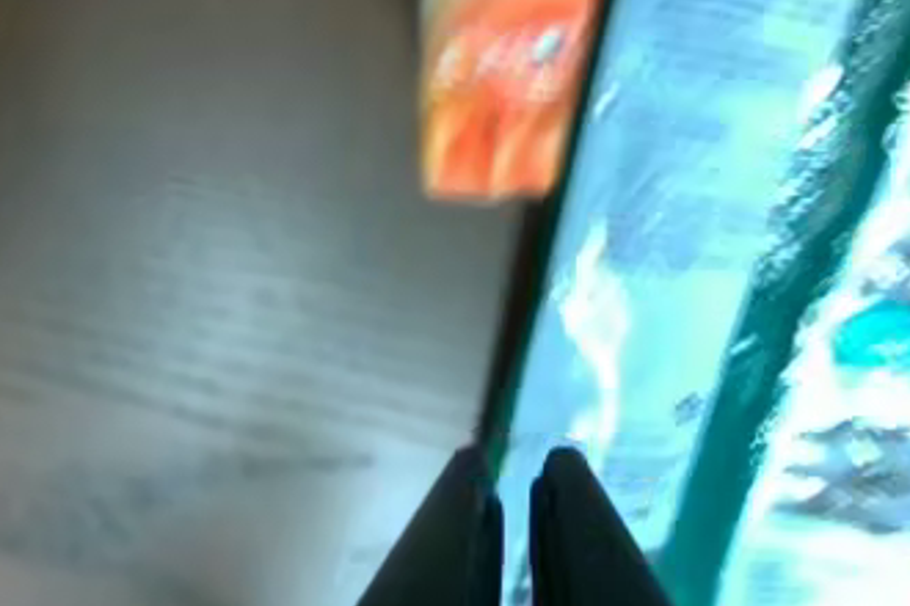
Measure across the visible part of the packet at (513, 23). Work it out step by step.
Actual size ≈ 3.7 cm
Edges: (423, 23), (591, 23)
Size in the image = 591 − 423 = 168 px
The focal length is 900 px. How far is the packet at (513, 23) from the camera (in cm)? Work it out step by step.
Depth = focal length × actual size / size in the image = 900 × 3.7 / 168 = 19.8 cm
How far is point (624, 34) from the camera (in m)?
0.196
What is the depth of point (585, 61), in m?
0.202
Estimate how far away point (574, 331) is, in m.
0.216
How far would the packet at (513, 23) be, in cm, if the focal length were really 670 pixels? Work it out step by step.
Depth = focal length × actual size / size in the image = 670 × 3.7 / 168 = 14.8 cm
